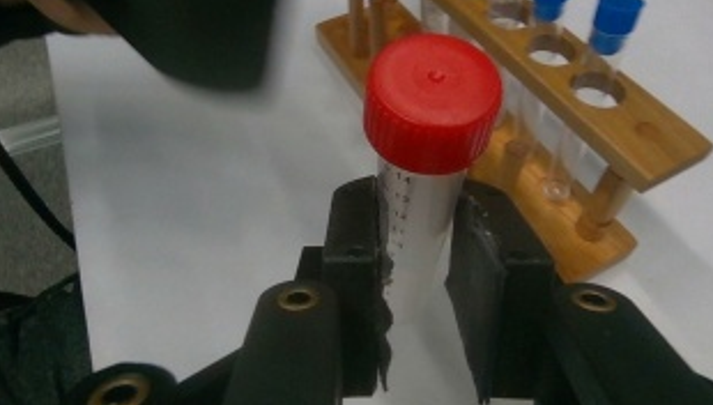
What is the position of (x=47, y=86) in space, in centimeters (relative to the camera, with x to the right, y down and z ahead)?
(-81.5, -30.7, 132.0)

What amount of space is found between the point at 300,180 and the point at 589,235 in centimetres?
15.7

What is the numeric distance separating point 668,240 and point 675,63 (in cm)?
15.3

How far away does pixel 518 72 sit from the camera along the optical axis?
0.220 meters

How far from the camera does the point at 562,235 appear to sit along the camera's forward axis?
9.66 inches

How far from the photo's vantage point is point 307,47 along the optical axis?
0.362 meters

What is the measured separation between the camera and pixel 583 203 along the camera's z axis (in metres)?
0.254

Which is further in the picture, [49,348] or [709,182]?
[49,348]

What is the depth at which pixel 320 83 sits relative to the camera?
33.8 cm

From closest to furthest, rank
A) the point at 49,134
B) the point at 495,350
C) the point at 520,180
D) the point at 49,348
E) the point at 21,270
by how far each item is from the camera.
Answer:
the point at 495,350
the point at 520,180
the point at 49,348
the point at 21,270
the point at 49,134

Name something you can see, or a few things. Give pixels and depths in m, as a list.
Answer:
- red-capped tube (431, 111): 0.060 m
- wooden rack (617, 136): 0.189 m

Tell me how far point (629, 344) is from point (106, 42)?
407mm

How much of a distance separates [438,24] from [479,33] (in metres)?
0.059

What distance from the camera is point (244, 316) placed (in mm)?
244

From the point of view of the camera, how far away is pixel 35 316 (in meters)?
0.325

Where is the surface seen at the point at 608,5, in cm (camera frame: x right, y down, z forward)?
(9.3, -7.3, 18.1)

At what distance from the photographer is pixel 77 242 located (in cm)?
27.4

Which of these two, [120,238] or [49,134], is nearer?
[120,238]
